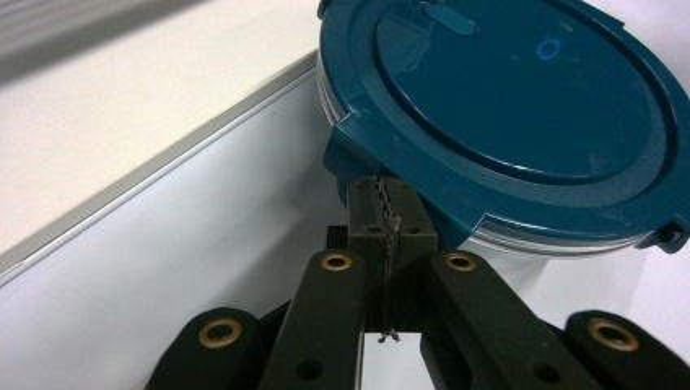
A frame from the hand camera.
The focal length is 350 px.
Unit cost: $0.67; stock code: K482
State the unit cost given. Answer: $0.67
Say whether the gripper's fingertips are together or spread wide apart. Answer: The gripper's fingertips are together.
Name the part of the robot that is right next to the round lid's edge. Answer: the gripper's fingertips
Based on this photo, what's the distance between the point at (176, 124) and the container seen at (503, 114)? Answer: 14 cm.
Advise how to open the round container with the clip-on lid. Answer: Hold the container steady and lift each side clip gently before raising the lid.
